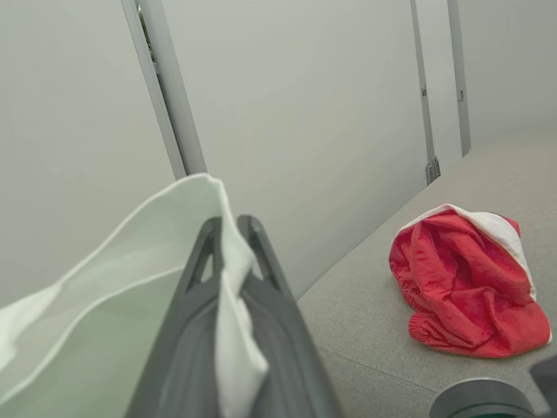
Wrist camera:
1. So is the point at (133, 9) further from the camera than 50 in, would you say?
no
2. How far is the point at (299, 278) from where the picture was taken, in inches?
41.2
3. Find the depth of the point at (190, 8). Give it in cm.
72.0
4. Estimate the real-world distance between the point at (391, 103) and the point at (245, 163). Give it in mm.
654
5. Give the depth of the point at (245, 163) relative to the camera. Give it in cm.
86.5
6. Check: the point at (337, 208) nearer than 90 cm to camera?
no
